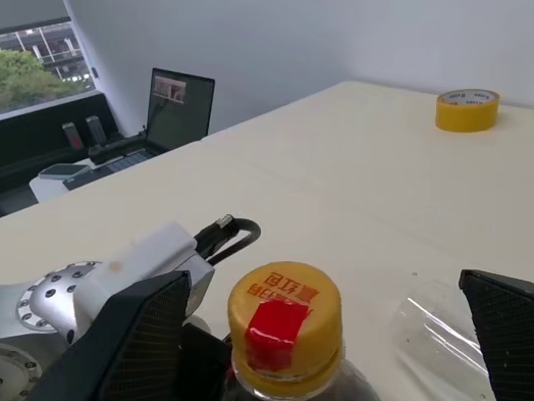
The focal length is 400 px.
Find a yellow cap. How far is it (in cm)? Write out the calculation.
Location: (285, 303)
Opposite edges: (282, 262), (288, 396)
Size in the image = √((288 − 282)² + (396 − 262)²) = 134 px
True size ≈ 3.3 cm
Distance from the camera = focal length × true size ÷ size in the image = 400 × 3.3 ÷ 134 = 9.9 cm
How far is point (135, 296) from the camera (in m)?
0.078
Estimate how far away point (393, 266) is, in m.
0.360
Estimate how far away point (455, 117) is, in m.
0.549
